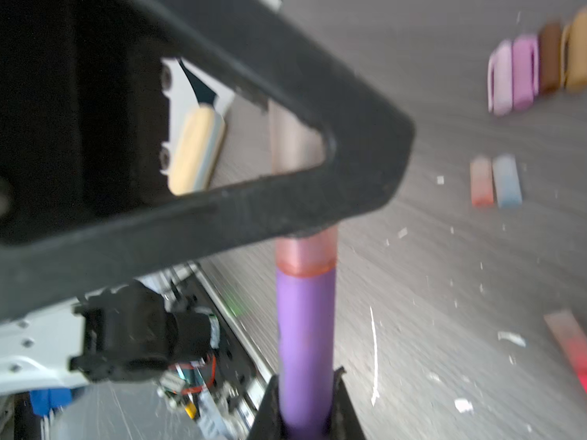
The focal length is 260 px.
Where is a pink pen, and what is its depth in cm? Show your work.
Location: (500, 61)
Edge pixels: (500, 44), (500, 115)
Apparent size = 115 - 44 = 71 px
Physical size: about 6.3 cm
Depth = focal length * physical size / apparent size = 260 * 6.3 / 71 = 23.1 cm
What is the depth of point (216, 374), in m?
0.342
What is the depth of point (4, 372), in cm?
21.4
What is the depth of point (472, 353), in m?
0.207
